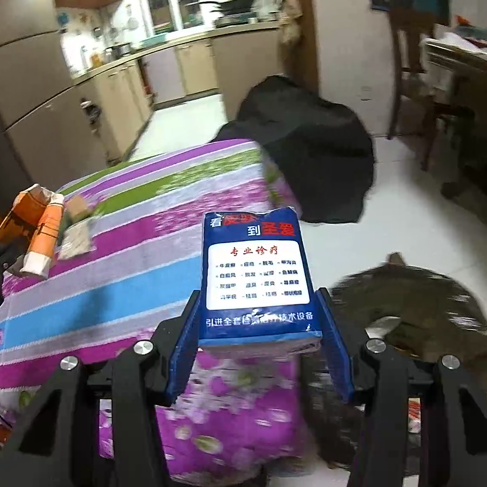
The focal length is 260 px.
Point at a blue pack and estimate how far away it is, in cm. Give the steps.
Position in the image: (259, 309)
Endpoints: (201, 286), (310, 280)
Size in the image = sqrt((310 - 201)^2 + (286 - 280)^2) = 109 px
Actual size ≈ 4.8 cm
Distance from the camera = focal length * actual size / size in the image = 260 * 4.8 / 109 = 11.4 cm
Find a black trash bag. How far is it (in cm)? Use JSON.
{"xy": [316, 141], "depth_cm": 110.6}
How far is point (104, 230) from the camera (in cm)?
39.7
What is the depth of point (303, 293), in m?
0.110
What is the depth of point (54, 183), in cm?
85.2
